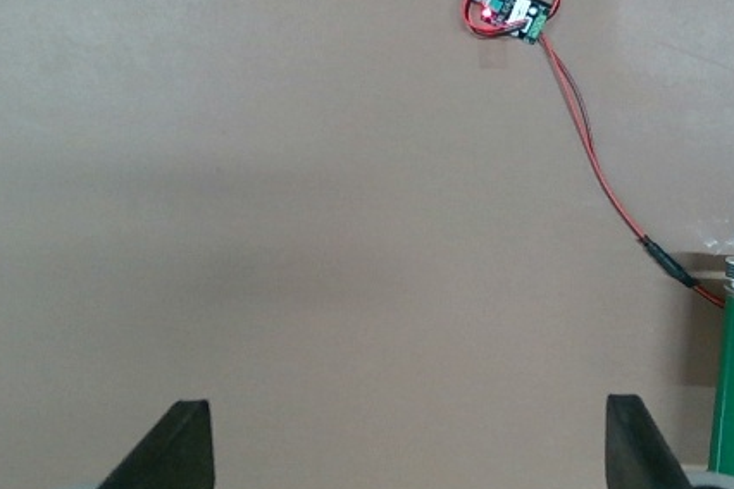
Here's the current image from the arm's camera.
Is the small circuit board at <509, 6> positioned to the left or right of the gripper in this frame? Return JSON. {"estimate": "right"}
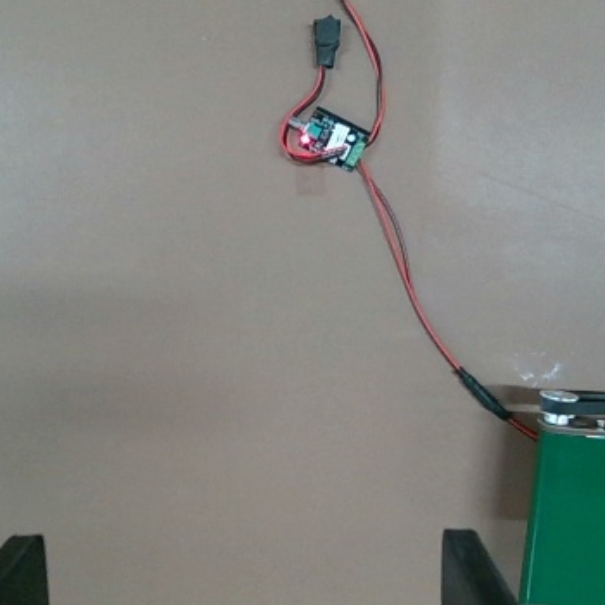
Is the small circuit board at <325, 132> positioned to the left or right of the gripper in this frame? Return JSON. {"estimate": "right"}
